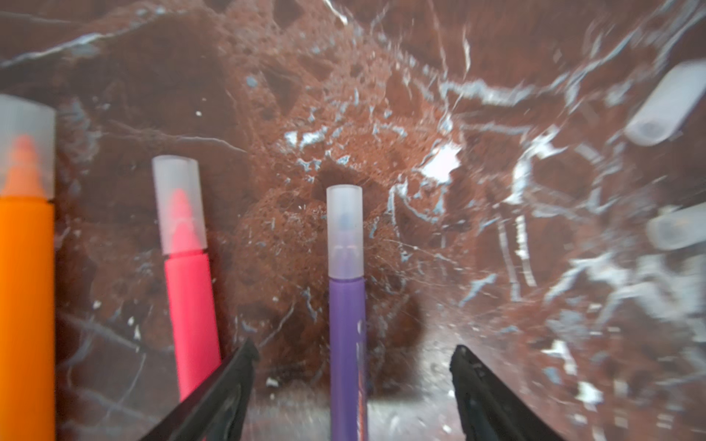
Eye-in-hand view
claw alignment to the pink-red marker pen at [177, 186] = Left by 7 cm; up by 5 cm
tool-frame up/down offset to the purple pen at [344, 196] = Up by 5 cm
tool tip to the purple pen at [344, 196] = 6 cm
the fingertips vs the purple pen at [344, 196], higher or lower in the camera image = Lower
